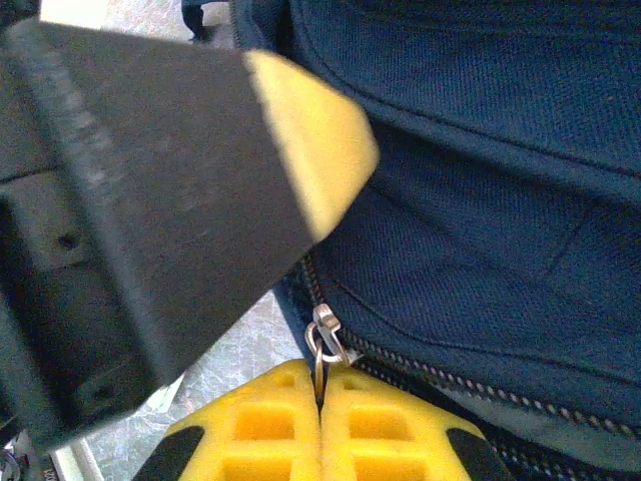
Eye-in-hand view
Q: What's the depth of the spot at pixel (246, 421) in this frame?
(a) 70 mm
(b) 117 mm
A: a
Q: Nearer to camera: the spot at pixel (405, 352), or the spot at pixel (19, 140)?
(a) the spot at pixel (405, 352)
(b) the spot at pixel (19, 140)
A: b
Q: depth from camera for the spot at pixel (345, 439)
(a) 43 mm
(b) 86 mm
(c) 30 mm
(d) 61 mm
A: d
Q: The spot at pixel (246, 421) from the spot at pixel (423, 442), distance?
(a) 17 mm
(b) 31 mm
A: b
